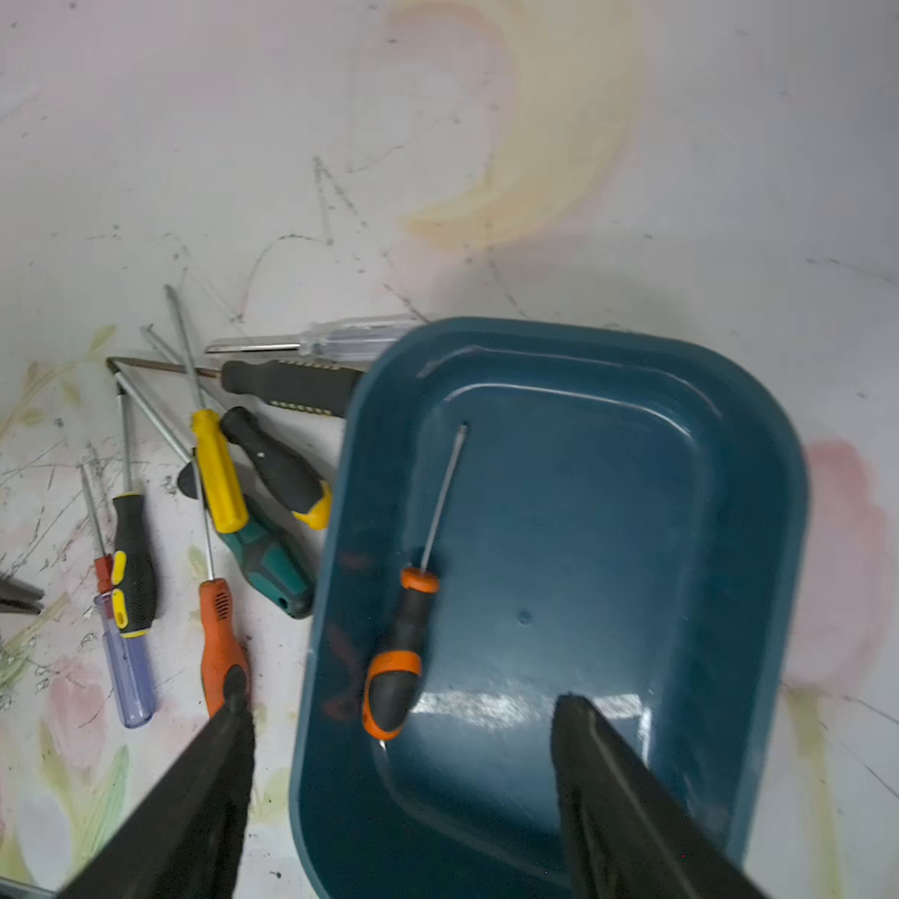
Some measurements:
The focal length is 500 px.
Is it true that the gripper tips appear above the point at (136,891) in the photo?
Yes.
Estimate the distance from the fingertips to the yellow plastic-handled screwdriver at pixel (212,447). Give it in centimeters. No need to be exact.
21 centimetres.
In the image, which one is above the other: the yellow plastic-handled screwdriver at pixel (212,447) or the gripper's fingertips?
The yellow plastic-handled screwdriver at pixel (212,447).
